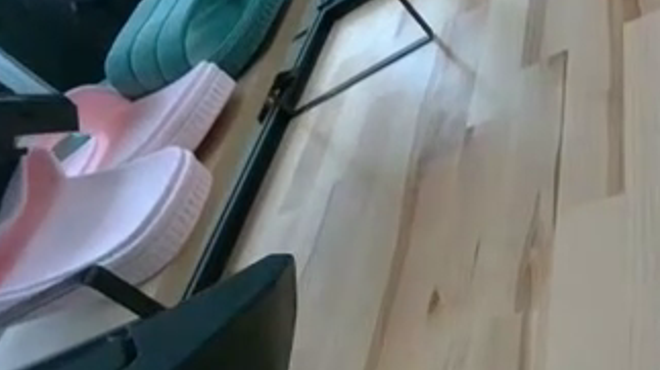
Suppose you drive the end effector forward by 0.4 m. Would you still come up short of the pink slides at (56,236)? Reply YES or NO.
=> NO
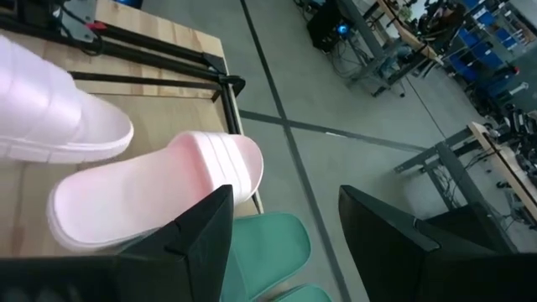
Suppose you drive the end effector forward by 0.4 m. Would you still come up short of the teal slide at (268,243)? Reply YES or NO.
=> NO
